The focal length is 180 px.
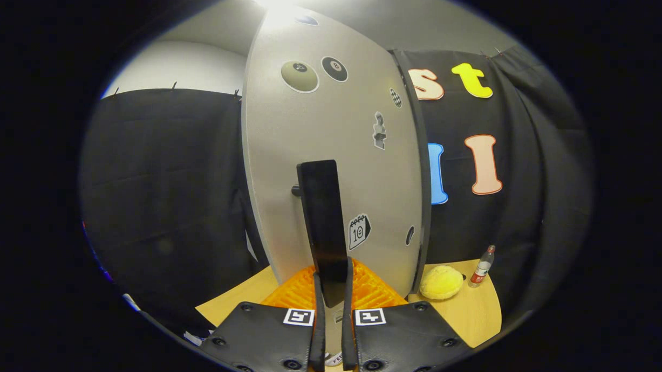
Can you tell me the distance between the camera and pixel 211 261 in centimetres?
81.7

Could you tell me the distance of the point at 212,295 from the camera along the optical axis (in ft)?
2.412

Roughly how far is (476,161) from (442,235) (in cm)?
44.1

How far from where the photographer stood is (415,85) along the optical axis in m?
0.675

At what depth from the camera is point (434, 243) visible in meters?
0.733

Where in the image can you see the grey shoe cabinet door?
(290, 169)

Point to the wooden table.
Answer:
[473, 314]

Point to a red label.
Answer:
[482,267]

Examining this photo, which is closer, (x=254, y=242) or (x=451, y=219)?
(x=451, y=219)

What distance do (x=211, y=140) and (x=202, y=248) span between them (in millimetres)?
786

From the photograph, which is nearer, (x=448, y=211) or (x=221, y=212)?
(x=448, y=211)

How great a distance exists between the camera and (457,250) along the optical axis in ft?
2.199

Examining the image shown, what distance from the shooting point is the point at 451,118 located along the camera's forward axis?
0.626m

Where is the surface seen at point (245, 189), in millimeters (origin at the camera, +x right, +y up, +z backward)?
(-584, -23, -1107)

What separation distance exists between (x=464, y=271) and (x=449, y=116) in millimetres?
823

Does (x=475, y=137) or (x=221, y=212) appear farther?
(x=221, y=212)

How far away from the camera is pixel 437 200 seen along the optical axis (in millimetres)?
715

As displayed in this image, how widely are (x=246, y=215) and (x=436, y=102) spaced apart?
134.5cm

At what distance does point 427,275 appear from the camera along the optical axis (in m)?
0.517

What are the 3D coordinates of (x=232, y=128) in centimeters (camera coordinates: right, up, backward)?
(-70.5, 47.8, -106.0)
